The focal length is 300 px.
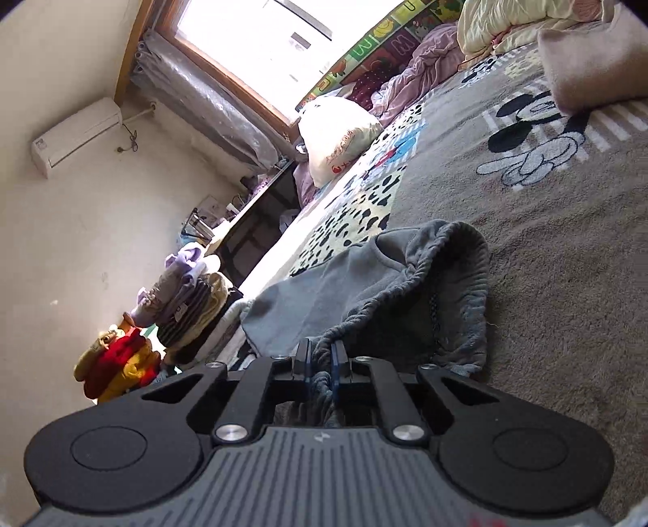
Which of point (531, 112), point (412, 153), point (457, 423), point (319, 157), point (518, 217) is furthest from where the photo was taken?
point (319, 157)

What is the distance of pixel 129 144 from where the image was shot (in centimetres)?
195.6

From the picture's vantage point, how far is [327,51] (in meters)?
1.467

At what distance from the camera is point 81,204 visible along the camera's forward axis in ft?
5.290

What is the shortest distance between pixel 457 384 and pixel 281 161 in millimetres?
2112

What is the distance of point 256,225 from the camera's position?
2374mm

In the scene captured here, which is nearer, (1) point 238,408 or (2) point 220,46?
(1) point 238,408

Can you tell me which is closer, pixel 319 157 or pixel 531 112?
pixel 531 112

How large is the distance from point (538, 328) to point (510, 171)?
185mm

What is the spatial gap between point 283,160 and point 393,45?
3.576 ft

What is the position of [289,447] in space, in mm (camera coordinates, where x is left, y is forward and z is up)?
(6, 53, -35)

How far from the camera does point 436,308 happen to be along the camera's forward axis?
15.6 centimetres

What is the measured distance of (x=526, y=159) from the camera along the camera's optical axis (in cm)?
23.1

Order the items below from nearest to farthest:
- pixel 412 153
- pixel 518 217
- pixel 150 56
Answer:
pixel 518 217
pixel 412 153
pixel 150 56

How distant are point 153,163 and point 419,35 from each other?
210.3 cm

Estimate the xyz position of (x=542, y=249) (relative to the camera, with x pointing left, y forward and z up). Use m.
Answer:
(-0.147, 0.159, 0.016)

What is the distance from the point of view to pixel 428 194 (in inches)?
14.25

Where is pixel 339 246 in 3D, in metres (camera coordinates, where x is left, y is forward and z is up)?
(-0.032, 0.490, 0.044)

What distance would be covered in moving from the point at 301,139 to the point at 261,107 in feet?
1.207

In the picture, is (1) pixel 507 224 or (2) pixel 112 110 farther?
(2) pixel 112 110

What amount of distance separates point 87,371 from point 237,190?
213.7cm

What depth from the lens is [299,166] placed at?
5.243ft

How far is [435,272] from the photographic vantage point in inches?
6.36
